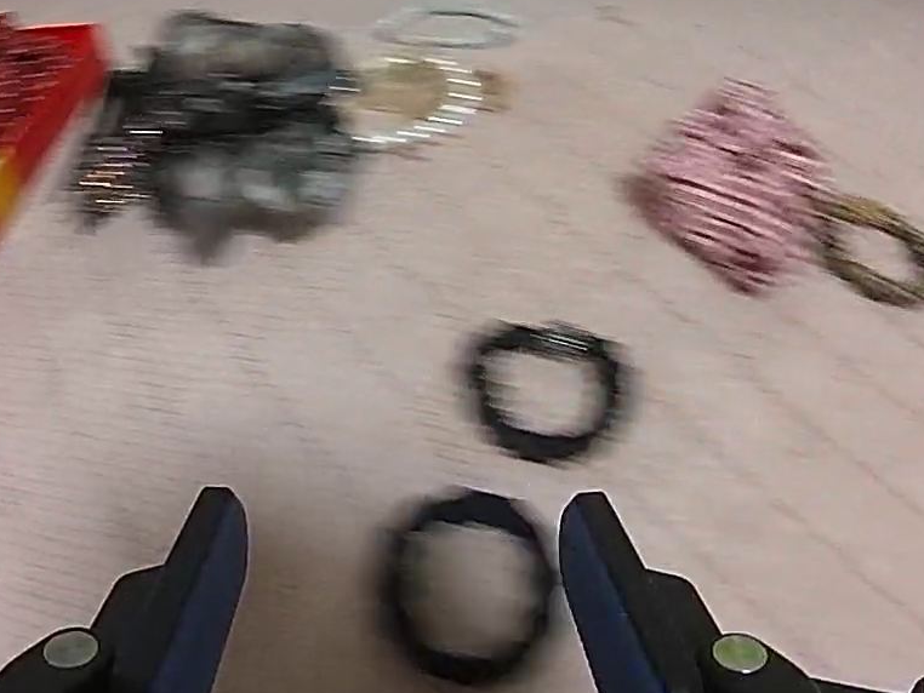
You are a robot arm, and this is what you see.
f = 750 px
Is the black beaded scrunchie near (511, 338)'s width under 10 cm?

yes

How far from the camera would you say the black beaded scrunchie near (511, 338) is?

~26.0 cm

